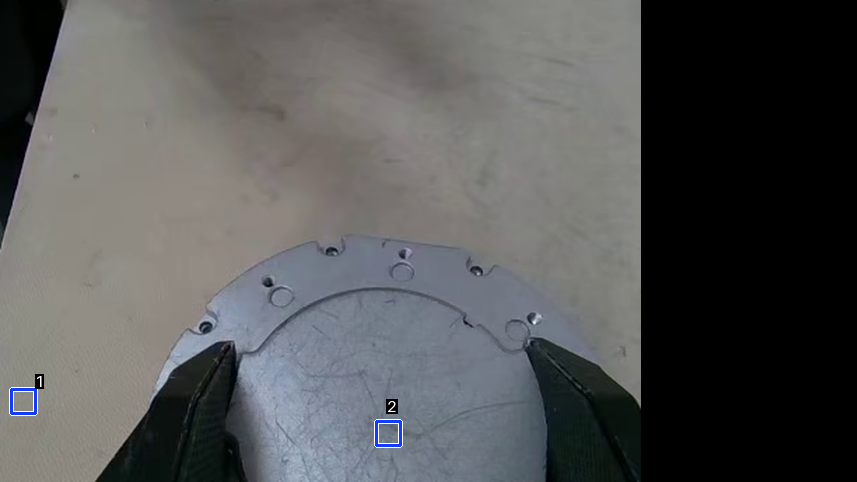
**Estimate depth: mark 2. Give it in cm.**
Approximately 9.2cm

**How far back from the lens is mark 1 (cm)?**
Approximately 13.5cm

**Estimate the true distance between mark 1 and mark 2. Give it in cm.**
Approximately 9.5cm

